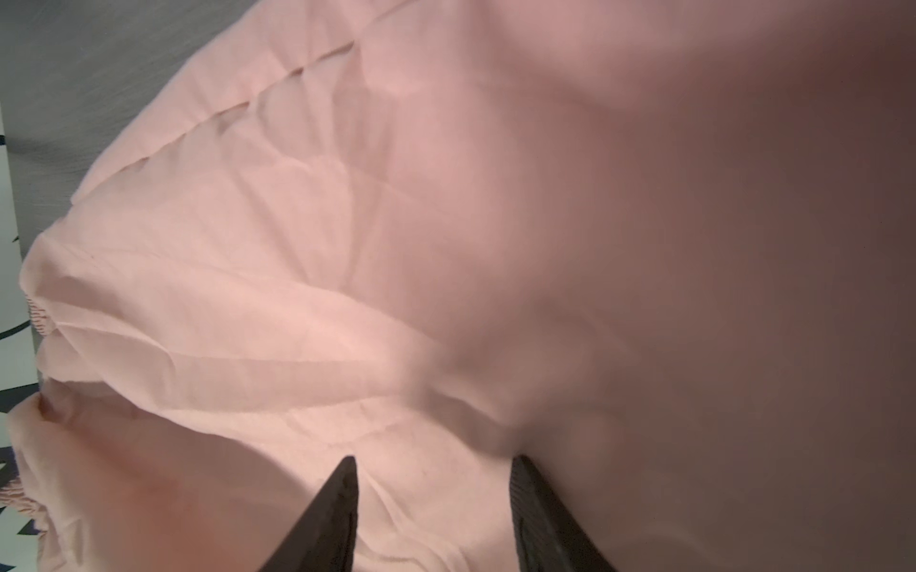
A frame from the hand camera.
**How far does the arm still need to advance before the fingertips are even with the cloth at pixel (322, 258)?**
3.3 cm

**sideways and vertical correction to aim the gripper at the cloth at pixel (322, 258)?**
3.6 cm to the left, then 5.0 cm up

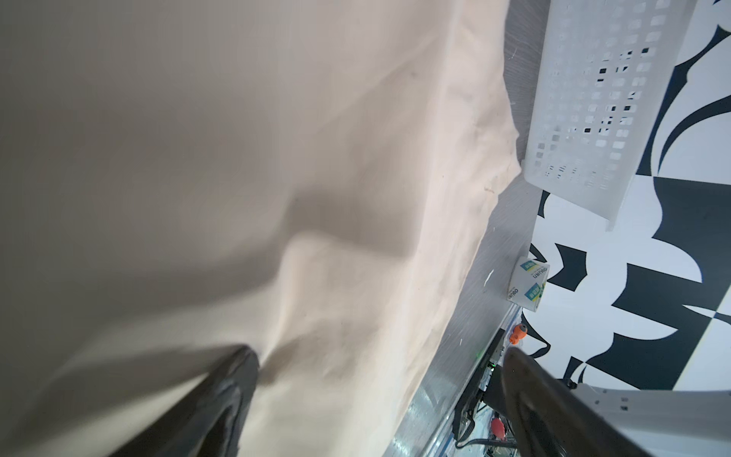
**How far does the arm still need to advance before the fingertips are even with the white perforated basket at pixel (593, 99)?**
20.4 cm

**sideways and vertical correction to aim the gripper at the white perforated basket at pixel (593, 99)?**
21.4 cm to the right, then 7.4 cm up

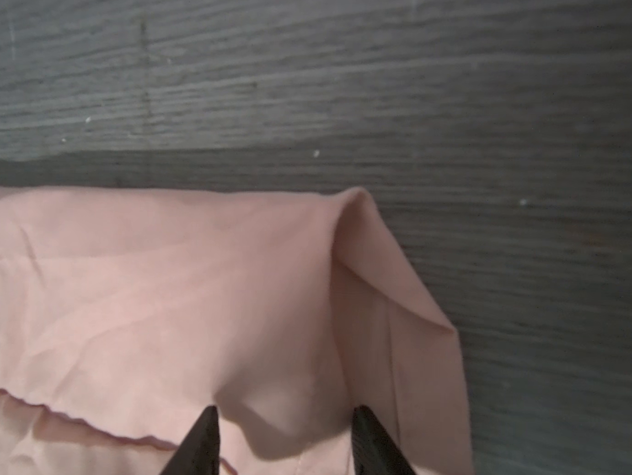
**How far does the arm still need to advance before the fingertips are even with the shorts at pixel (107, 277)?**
2.4 cm

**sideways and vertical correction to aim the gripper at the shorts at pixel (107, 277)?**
5.9 cm to the left, then 3.3 cm up

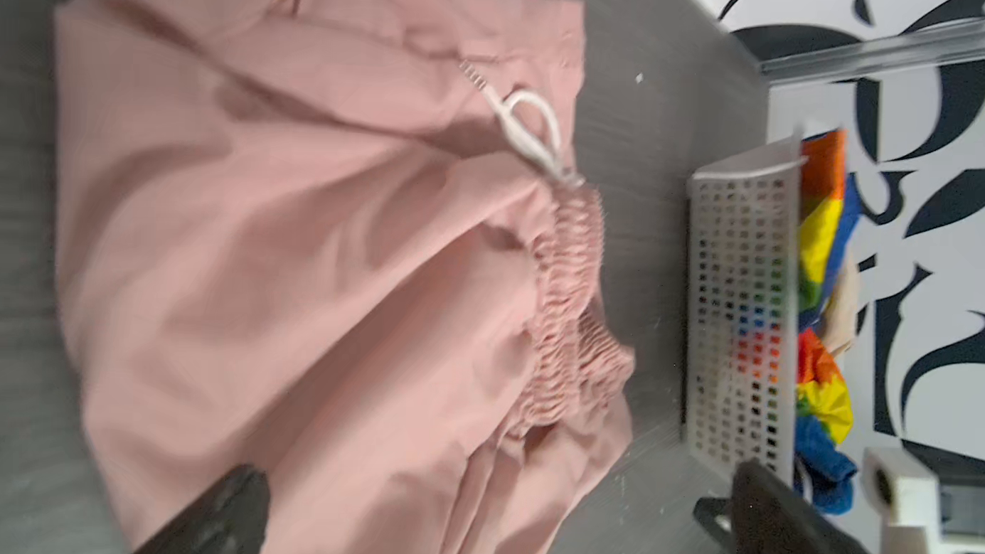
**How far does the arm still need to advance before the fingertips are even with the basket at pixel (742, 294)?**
29.2 cm

